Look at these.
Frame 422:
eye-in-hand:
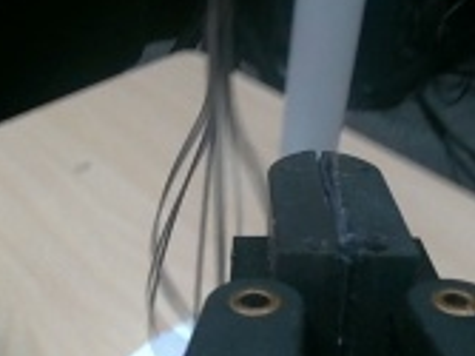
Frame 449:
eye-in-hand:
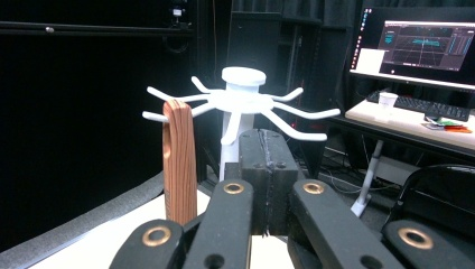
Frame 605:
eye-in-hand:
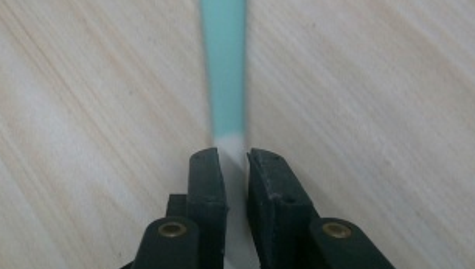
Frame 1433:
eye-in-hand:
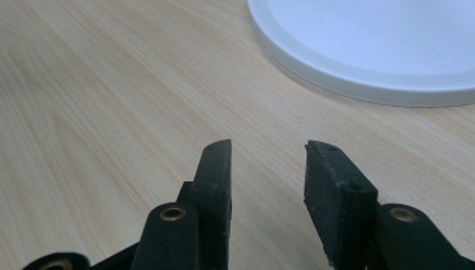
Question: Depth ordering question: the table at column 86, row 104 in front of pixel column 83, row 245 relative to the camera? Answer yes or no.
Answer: no

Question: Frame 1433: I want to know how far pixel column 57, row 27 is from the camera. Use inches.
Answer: Looks like 10.0 inches.

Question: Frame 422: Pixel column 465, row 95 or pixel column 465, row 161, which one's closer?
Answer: The closer one is pixel column 465, row 161.

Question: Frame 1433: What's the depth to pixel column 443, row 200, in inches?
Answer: It's roughly 5.2 inches from the lens.

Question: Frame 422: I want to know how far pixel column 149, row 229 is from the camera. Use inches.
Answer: Looks like 19.4 inches.

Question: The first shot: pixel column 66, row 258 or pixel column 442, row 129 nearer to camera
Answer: Pixel column 66, row 258 is nearer.

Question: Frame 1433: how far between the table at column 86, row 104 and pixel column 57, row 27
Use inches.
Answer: Around 3.9 inches, point to point.

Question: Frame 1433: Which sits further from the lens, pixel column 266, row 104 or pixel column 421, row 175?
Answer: Pixel column 266, row 104.

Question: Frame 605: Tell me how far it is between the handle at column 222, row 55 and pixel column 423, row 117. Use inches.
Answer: 2.8 inches

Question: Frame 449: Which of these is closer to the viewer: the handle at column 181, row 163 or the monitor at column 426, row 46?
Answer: The handle is closer.

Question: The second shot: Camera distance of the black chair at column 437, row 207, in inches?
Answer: Approximately 36.0 inches.

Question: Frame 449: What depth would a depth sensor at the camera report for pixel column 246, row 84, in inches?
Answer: Its depth is about 5.4 inches.

